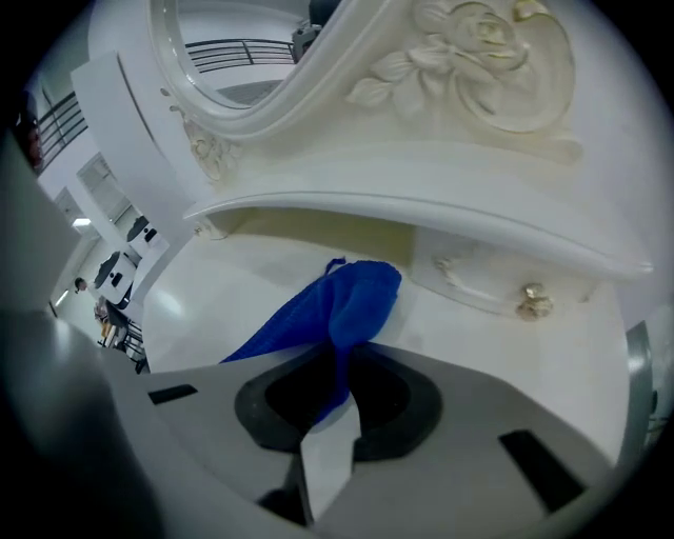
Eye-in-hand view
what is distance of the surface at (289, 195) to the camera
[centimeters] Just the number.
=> 11.0
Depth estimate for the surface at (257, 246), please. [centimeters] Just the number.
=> 25.0
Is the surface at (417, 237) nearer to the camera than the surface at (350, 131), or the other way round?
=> surface at (417, 237)
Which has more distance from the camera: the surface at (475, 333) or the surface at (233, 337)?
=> surface at (233, 337)
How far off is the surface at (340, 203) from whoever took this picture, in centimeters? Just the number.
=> 8.6
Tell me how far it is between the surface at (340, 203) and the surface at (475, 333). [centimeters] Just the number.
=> 13.6
